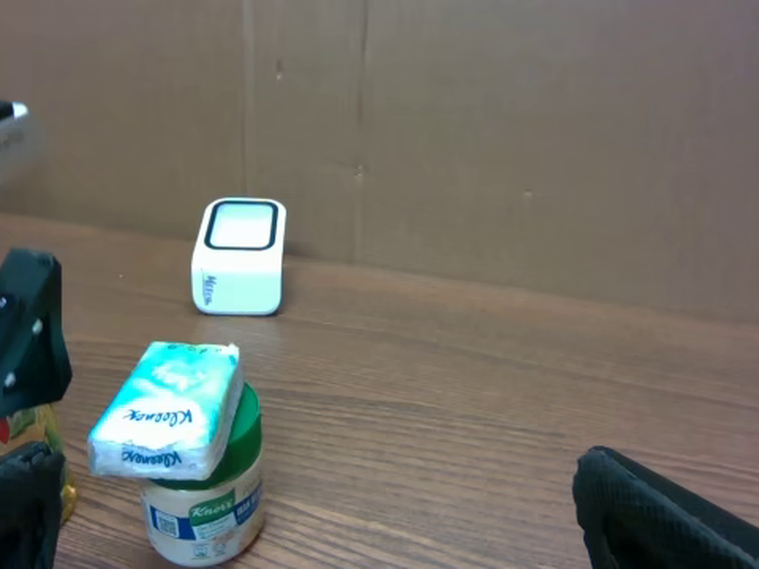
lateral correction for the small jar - Left.
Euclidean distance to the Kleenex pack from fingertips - 138 mm.
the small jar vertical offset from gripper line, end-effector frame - Down: 135 mm.
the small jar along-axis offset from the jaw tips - 108 mm.
